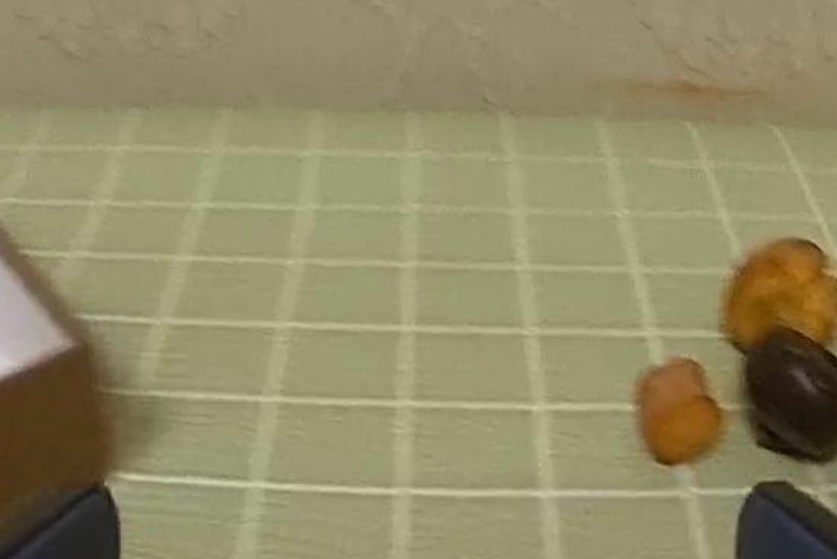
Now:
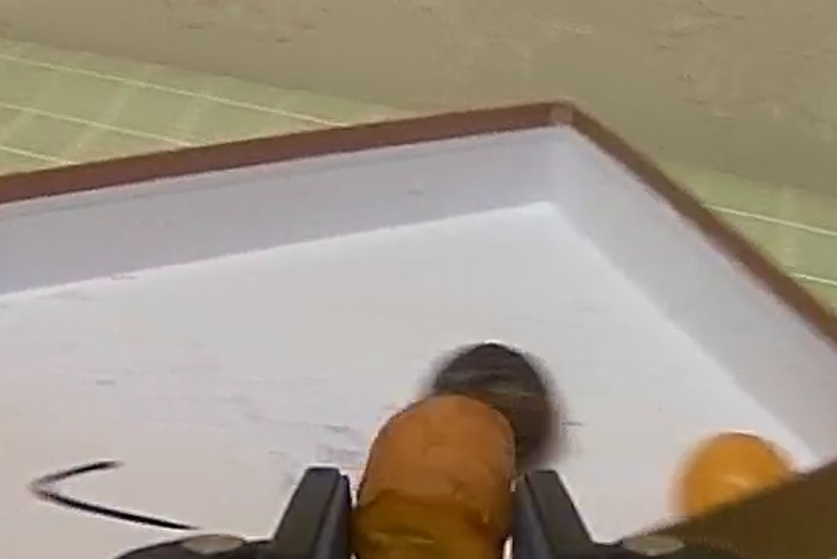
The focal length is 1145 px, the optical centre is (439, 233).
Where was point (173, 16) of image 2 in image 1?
out of view
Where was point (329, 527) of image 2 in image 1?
on the gripper
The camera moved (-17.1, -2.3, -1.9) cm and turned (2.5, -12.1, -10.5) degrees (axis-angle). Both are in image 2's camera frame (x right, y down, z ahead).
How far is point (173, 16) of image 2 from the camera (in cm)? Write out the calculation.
In image 1: out of view, so can't triangulate
Depth ~ 56.9 cm
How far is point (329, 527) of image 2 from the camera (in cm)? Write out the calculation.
In image 1: it moves with the camera, so can't triangulate
Depth ~ 12.1 cm
